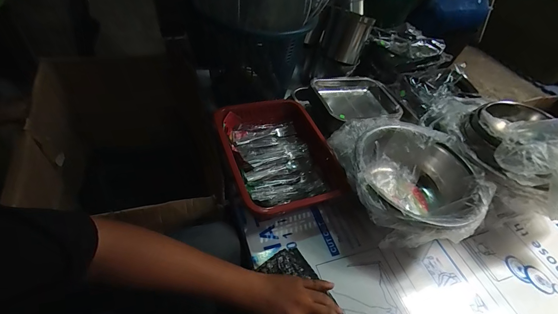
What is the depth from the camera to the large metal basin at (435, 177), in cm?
67.5
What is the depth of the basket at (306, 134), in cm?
73.5
